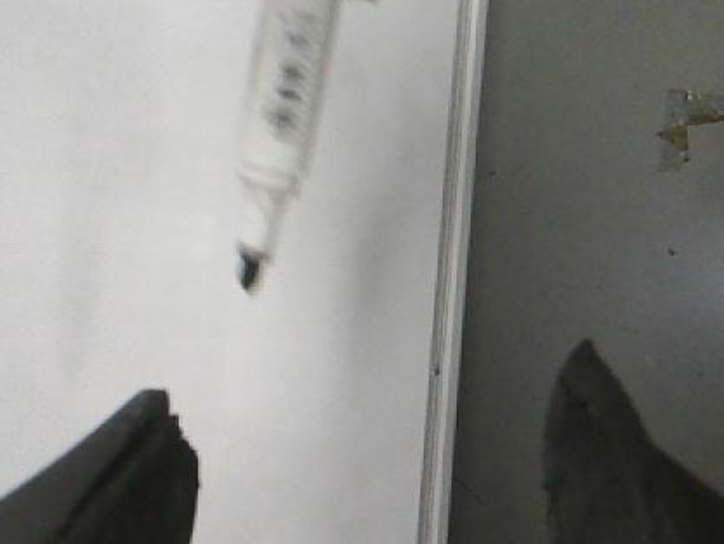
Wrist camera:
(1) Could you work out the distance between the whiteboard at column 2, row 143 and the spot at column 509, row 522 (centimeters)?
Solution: approx. 86.4 cm
